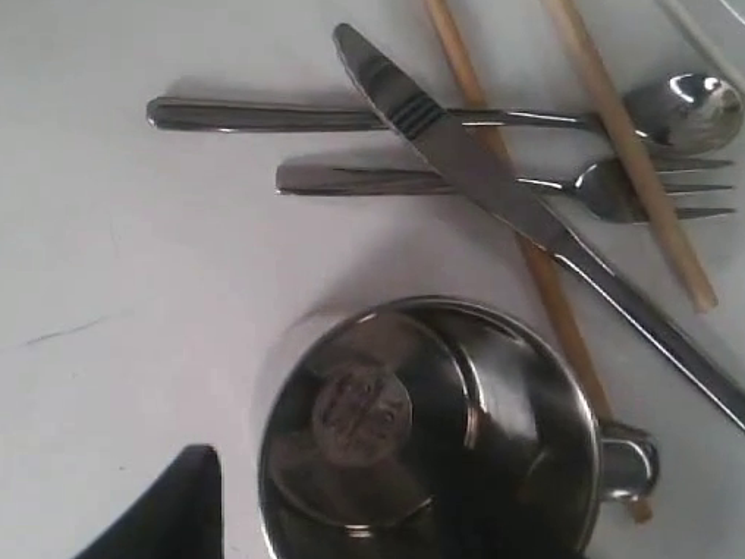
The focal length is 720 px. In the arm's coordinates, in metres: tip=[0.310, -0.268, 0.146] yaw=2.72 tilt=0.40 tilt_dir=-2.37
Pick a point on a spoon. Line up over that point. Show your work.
Spoon: at (690, 112)
Going straight down, the gripper lands at: (269, 406)
Offset right in the image ≈ 0.148 m
Offset up in the image ≈ 0.102 m
Image right, in the arm's axes = (cos(yaw), sin(yaw)) = (cos(2.72), sin(2.72)) = (-0.912, 0.409)
Image up, in the arm's axes = (-sin(yaw), cos(yaw)) = (-0.409, -0.912)
Move = offset right × image right + offset up × image up = 0.148 × (-0.912, 0.409) + 0.102 × (-0.409, -0.912) = (-0.177, -0.032) m
Target = tip + move = (0.310, -0.268) + (-0.177, -0.032) = (0.133, -0.300) m
Length of the move = √((-0.177)² + (-0.032)²) = 0.180 m
Lined up before moving (within 0.02 m)? 0.180 ≥ 0.02, so no
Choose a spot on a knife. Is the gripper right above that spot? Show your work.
Knife: at (497, 175)
Going straight down, the gripper lands at: (269, 406)
Offset right in the image ≈ 0.078 m
Offset up in the image ≈ 0.078 m
Image right, in the arm's axes = (cos(yaw), sin(yaw)) = (cos(2.72), sin(2.72)) = (-0.912, 0.409)
Image up, in the arm's axes = (-sin(yaw), cos(yaw)) = (-0.409, -0.912)
Move = offset right × image right + offset up × image up = 0.078 × (-0.912, 0.409) + 0.078 × (-0.409, -0.912) = (-0.103, -0.039) m
Target = tip + move = (0.310, -0.268) + (-0.103, -0.039) = (0.207, -0.307) m
Length of the move = √((-0.103)² + (-0.039)²) = 0.110 m
Lined up (within 0.02 m)? 0.110 ≥ 0.02, so no
